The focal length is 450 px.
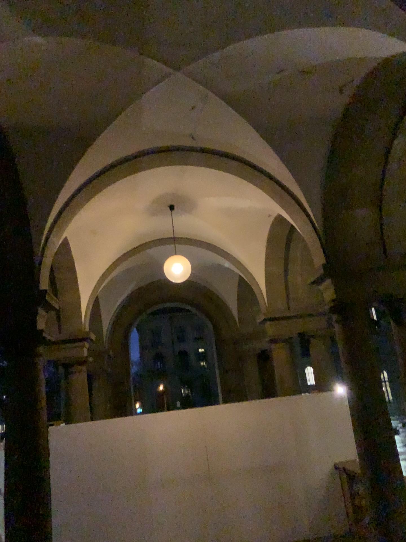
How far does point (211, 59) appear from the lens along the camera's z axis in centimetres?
397

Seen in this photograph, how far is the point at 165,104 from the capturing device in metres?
4.52

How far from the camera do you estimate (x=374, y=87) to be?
162 inches

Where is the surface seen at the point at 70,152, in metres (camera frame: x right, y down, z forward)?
(-1.38, -1.17, 4.69)

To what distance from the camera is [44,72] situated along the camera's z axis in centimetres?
364

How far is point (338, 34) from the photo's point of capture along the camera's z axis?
346 centimetres

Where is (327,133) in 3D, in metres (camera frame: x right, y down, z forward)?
(1.33, -1.39, 4.76)

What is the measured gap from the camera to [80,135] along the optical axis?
4.60 metres

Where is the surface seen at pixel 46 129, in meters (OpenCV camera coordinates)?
(-1.48, -1.29, 4.28)

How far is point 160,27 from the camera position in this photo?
3561 millimetres

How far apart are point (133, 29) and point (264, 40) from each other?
107 centimetres

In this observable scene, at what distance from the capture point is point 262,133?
4988 mm

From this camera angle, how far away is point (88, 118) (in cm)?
442

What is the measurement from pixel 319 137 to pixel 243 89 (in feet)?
3.50
